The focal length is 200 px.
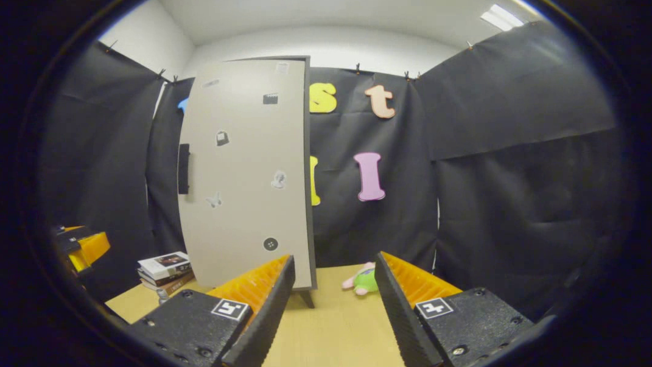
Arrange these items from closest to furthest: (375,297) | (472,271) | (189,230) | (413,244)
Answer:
(189,230) < (375,297) < (472,271) < (413,244)

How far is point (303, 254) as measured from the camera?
53.9 cm

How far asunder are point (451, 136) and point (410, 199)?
527 millimetres

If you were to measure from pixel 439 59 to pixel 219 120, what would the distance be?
188.6 cm

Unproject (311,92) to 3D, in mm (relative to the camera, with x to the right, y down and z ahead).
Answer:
(-97, -669, 1136)

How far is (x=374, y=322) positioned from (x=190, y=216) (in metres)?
0.691

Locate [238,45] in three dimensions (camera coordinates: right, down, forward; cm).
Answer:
(-77.9, -137.3, 117.3)

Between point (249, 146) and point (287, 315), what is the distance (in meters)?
0.648

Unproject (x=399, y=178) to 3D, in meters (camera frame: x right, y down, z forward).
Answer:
(0.457, -0.034, 1.161)

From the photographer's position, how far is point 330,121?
1151mm

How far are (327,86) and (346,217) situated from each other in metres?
0.969

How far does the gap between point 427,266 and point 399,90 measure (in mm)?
1473

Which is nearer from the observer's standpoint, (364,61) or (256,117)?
(256,117)

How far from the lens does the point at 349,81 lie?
117.4 cm

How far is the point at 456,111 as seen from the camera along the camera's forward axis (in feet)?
2.987

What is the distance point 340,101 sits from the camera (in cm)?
116.2

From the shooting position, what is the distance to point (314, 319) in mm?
510

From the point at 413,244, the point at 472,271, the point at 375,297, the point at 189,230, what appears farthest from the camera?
the point at 413,244

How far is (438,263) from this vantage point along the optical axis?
3.755ft

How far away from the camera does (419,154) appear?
117.0cm

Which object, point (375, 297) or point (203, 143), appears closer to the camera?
point (203, 143)

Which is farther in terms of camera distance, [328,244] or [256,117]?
[328,244]

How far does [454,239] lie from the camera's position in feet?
3.369
